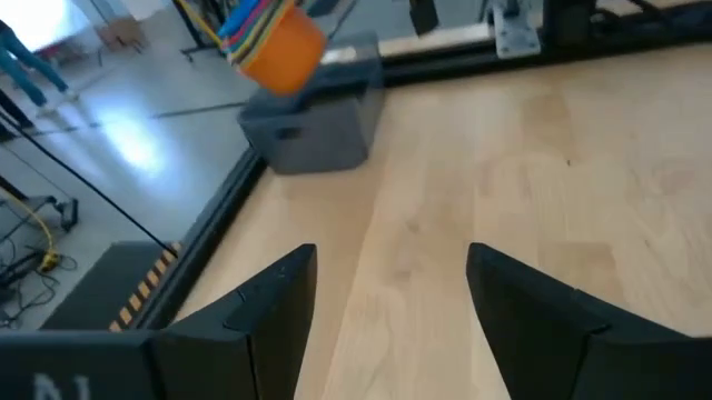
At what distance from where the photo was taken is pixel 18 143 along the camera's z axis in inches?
133.48

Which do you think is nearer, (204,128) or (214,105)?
(204,128)

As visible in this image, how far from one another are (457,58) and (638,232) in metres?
0.324

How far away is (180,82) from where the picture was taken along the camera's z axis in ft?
11.901

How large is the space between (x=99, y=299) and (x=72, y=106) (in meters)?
3.568

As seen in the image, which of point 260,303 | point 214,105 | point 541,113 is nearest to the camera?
point 260,303

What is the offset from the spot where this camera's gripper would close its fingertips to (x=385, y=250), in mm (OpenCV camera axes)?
(12, 21, 198)

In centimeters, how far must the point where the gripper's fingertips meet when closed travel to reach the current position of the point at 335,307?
18.5

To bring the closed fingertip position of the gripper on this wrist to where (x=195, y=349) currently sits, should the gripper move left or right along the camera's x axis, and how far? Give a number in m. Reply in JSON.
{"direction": "left", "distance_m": 0.030}

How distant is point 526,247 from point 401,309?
0.348ft

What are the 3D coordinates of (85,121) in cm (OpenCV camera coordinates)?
(-274.2, -82.5, 357.3)

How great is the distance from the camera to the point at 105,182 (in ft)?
8.197

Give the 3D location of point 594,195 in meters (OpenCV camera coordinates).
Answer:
(0.189, -0.007, 0.287)

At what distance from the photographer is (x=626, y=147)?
0.314 m

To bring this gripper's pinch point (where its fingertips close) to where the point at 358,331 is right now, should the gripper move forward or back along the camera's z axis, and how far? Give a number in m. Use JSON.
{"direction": "forward", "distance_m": 0.152}

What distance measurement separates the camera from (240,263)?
13.58 inches

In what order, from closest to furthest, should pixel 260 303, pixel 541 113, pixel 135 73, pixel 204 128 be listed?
1. pixel 260 303
2. pixel 541 113
3. pixel 204 128
4. pixel 135 73

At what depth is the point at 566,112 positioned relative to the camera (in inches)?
14.56

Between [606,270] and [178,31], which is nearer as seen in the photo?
[606,270]

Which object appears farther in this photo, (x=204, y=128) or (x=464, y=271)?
(x=204, y=128)

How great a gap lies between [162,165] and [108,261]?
0.856 meters

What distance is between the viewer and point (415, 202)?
33.7cm

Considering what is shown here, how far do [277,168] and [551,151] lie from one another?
0.951 ft

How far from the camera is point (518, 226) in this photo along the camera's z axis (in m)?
0.286

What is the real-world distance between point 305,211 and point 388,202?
89 mm

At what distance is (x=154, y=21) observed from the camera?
14.827 ft

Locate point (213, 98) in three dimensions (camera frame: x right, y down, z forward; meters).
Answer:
(-1.257, -0.911, 3.094)
